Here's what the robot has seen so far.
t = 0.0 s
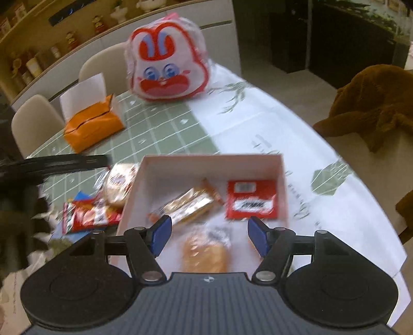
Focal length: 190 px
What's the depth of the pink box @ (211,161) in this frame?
10.1 inches

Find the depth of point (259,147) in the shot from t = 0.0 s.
12.7 inches

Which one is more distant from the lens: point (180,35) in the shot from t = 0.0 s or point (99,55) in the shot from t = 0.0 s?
Point (99,55) in the shot from t = 0.0 s

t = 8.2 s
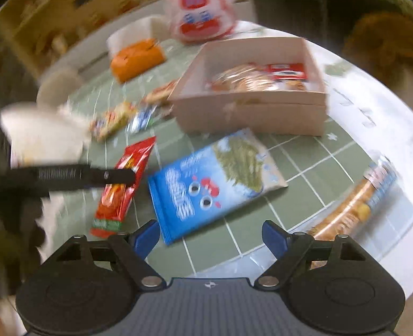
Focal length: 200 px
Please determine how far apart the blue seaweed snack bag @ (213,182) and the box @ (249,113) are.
3.8 inches

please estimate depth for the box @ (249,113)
9.2 inches

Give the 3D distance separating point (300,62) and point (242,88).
6.5 inches

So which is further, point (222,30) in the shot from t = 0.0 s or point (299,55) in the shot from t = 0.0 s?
Point (299,55) in the shot from t = 0.0 s

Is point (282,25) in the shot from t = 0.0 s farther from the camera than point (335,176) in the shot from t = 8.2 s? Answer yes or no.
Yes

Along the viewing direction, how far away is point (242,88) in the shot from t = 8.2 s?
10.6 inches

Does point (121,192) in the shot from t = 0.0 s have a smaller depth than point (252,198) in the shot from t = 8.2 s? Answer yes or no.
No

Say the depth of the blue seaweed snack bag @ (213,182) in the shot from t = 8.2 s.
8.8 inches

